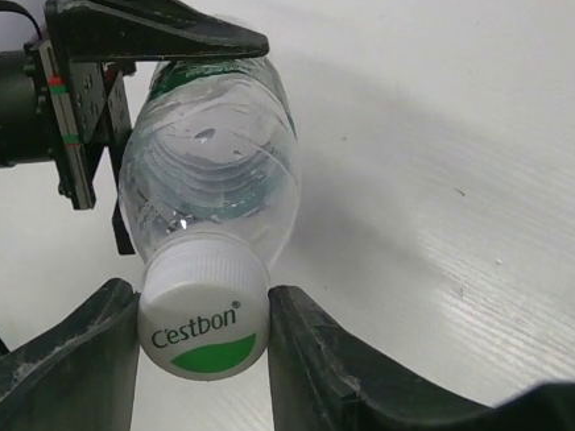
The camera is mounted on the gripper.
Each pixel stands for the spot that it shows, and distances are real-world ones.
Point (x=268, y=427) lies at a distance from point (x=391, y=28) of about 295 mm.
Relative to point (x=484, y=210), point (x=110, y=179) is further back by 141 mm.
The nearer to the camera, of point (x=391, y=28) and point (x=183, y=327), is point (x=183, y=327).
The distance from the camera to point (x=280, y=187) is 177 mm.
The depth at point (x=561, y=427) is 34 mm.
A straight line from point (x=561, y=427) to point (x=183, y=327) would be 96 mm long.
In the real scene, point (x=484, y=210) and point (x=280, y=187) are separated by 215 mm, point to point.
